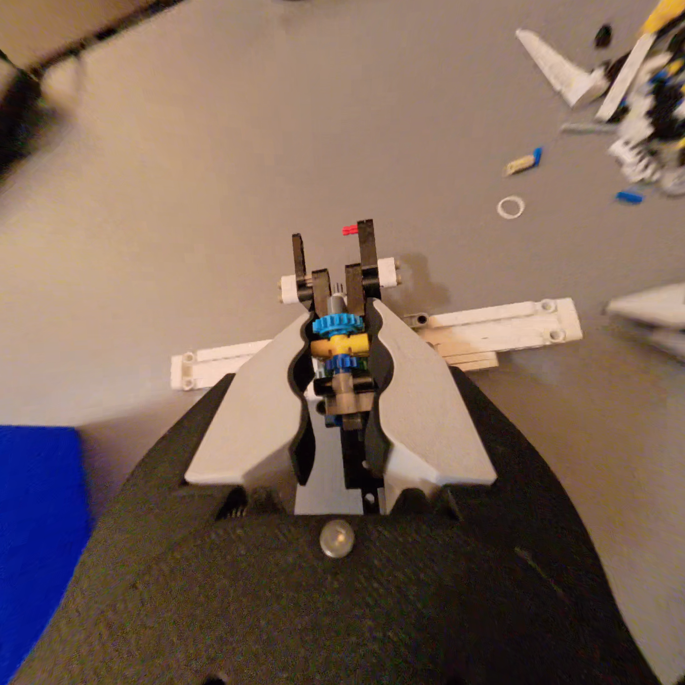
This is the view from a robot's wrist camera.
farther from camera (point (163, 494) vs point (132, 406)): point (132, 406)
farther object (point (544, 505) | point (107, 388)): point (107, 388)
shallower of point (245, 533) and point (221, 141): point (245, 533)
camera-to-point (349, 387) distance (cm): 12
